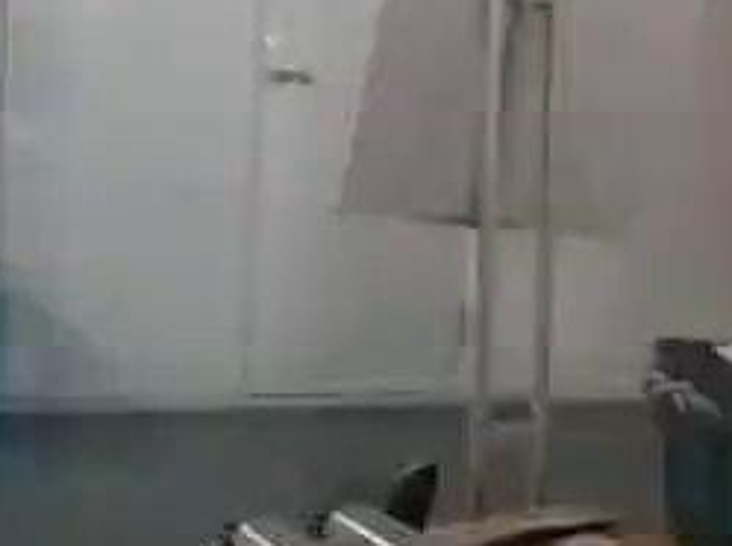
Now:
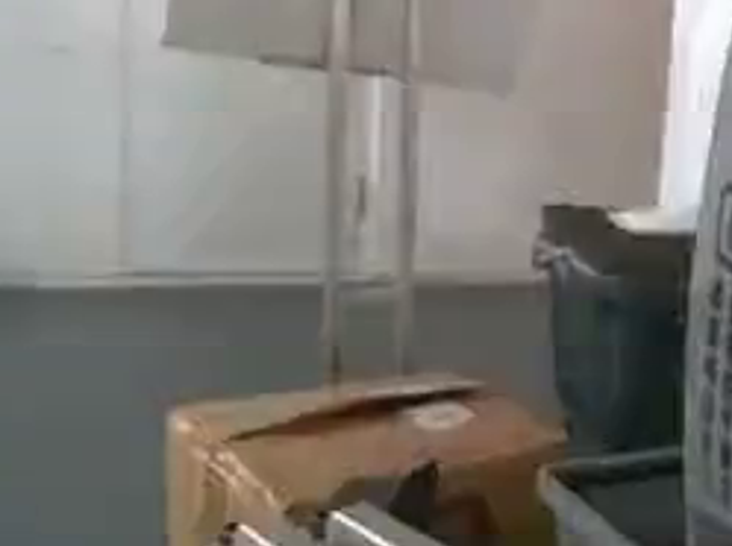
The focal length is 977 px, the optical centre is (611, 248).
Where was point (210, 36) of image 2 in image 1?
[375, 203]
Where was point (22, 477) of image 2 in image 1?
out of view
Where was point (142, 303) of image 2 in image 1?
[264, 425]
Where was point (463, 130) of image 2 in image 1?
[560, 257]
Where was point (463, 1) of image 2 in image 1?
[590, 161]
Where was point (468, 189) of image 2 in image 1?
[565, 312]
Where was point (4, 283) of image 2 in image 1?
[138, 406]
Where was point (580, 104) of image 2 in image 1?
[670, 229]
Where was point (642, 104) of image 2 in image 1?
[728, 228]
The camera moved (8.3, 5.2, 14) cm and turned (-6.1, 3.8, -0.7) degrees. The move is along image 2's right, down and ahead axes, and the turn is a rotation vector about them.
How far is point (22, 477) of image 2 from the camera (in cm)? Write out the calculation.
In image 1: out of view, so can't triangulate
Estimated depth ~ 148.1 cm
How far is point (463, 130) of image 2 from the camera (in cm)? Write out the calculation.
In image 1: (560, 257)
Lens distortion: small
With the camera's turn undone = (560, 257) rotated by (6.1, -3.8, 0.7) degrees = (495, 151)
Parallax in x = 495 - 463 = 32 px
Pixels from centre = 495 - 611 = -116 px
Depth = (focal length * move right - pixels from centre * move ahead) / parallax = (977 * 8.3 - (-116) * 14) / 32 = (8109.1 - (-1624)) / 32 = 9733.1 / 32 = 304.2 cm
